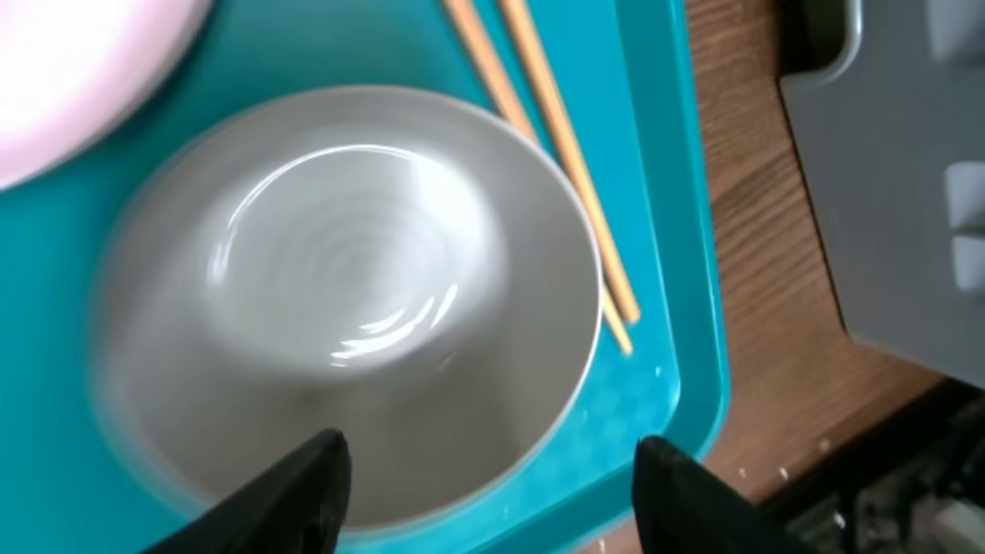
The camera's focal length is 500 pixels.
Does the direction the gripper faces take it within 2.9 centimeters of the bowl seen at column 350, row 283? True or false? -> false
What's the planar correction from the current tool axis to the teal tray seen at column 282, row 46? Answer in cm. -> It's 5.7 centimeters to the left and 6.9 centimeters up.
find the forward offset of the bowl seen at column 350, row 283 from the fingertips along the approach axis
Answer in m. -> 0.070 meters.
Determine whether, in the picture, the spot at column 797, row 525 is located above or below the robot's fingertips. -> In the picture, the spot at column 797, row 525 is below the robot's fingertips.
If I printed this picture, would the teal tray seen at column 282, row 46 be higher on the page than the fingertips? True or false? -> True.
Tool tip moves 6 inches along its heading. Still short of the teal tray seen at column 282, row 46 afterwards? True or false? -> false
